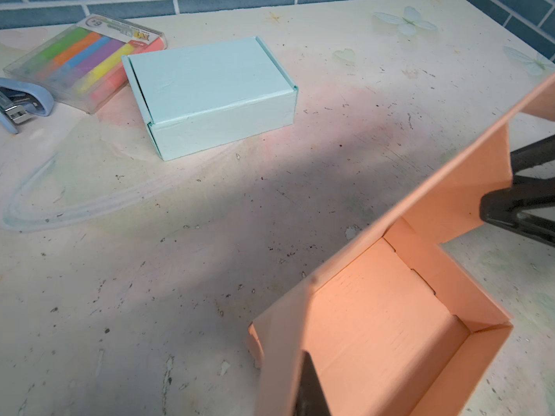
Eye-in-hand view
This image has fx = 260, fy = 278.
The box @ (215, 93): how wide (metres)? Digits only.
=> 0.153
